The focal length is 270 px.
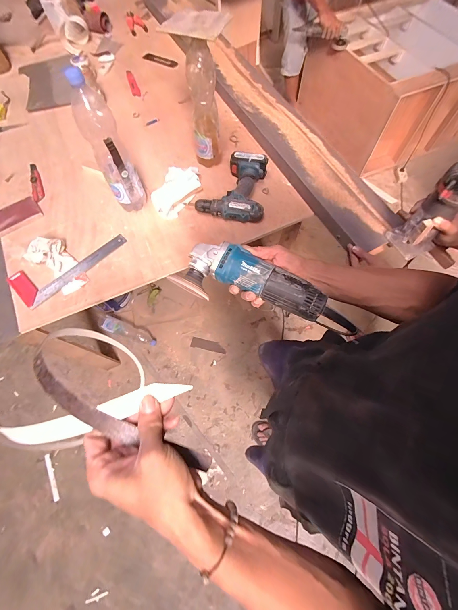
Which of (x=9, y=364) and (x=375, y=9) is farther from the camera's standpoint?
(x=375, y=9)

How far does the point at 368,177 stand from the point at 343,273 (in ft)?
6.55

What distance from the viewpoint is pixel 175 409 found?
4.401 ft

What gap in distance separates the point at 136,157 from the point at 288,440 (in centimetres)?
95.7

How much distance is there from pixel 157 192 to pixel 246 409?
1.08m

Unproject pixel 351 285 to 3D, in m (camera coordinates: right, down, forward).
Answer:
(0.212, -0.034, 0.457)

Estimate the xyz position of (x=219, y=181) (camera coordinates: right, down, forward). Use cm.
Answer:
(-3.1, -40.1, 86.0)

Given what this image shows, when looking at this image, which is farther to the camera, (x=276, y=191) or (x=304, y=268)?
(x=276, y=191)

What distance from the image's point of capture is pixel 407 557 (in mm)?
186

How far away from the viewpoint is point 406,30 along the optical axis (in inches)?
71.52

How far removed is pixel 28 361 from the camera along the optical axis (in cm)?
159.4

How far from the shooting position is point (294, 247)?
6.072 ft

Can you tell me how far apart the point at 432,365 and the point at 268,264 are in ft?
0.89

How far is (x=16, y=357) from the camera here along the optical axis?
1.58m

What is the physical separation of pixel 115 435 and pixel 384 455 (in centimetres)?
26.0

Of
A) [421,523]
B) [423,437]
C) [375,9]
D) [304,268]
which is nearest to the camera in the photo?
[421,523]

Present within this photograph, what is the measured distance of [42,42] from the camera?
1.31 m

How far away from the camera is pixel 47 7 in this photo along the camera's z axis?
1.23 meters

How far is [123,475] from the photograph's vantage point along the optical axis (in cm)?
24.8

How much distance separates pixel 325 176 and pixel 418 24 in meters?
2.17

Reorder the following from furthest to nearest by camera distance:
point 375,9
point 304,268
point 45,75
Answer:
point 375,9 → point 45,75 → point 304,268

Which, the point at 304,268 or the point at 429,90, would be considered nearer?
the point at 304,268

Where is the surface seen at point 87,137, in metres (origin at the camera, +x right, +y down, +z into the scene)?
(-0.341, -0.402, 0.638)
